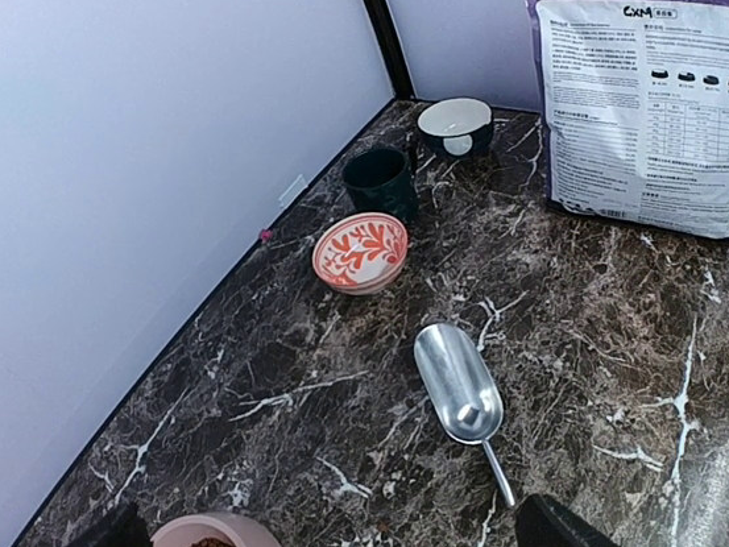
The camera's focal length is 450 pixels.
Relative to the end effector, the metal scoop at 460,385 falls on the right.
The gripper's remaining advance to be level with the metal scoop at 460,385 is 0.253 m.
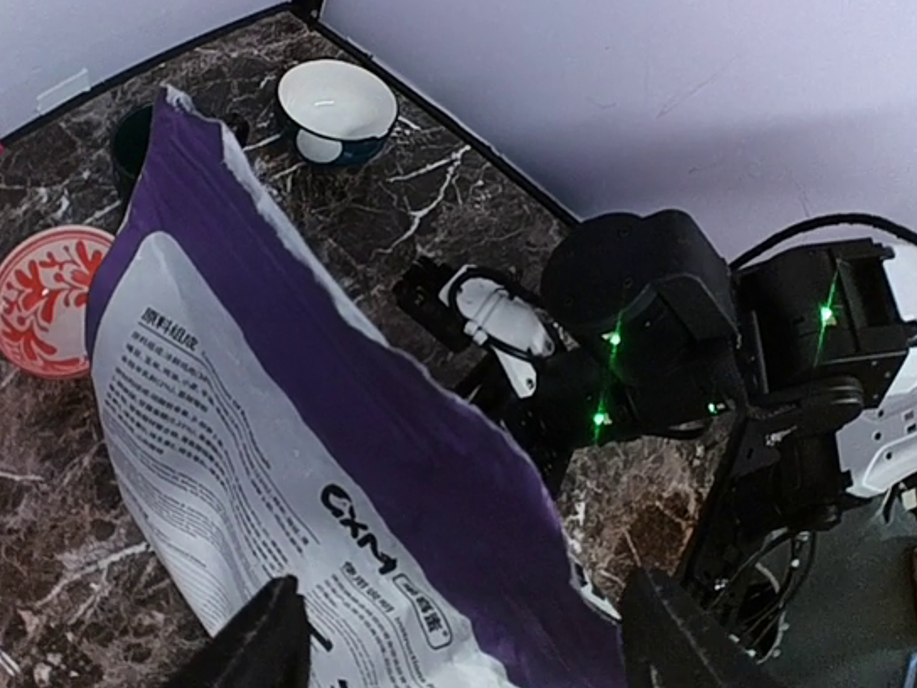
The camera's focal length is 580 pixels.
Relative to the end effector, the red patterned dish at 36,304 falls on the left.
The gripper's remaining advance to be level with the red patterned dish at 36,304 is 0.247 m.
